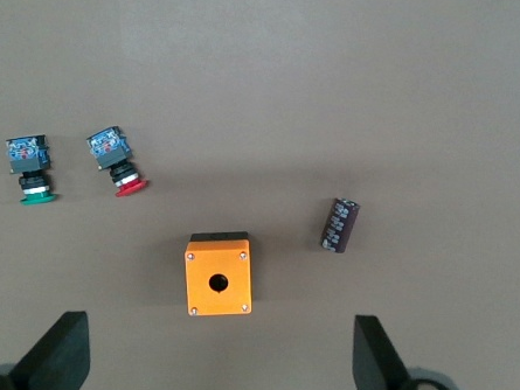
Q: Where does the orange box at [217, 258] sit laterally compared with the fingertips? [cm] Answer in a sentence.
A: It's 2.8 cm left.
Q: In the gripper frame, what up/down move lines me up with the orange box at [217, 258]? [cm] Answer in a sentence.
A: Shift 8.8 cm down.
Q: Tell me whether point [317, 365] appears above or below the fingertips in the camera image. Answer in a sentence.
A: Point [317, 365] appears below the fingertips in the camera image.
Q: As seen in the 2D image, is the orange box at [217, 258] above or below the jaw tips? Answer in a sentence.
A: The orange box at [217, 258] appears above the jaw tips in the 2D image.
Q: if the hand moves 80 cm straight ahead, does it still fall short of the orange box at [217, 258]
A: No.
